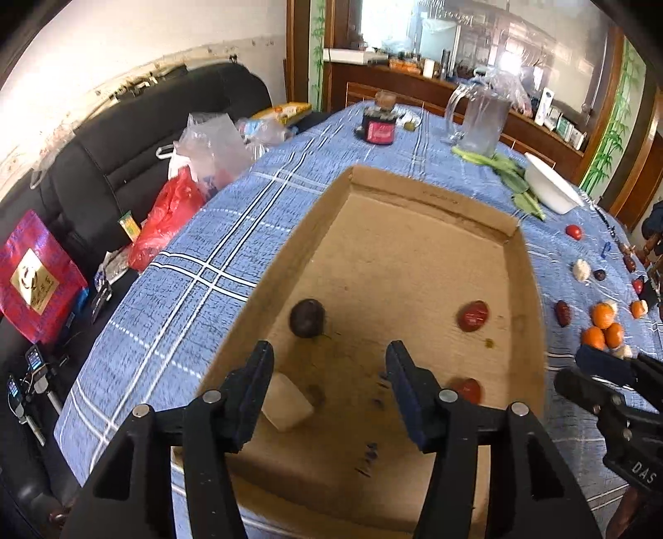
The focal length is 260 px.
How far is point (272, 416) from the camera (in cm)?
12.3
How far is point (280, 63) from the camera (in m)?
1.078
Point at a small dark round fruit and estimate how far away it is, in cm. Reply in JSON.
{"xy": [307, 315], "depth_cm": 16.4}
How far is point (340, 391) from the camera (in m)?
0.153
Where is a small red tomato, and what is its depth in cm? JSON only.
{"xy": [468, 388], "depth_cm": 13.2}
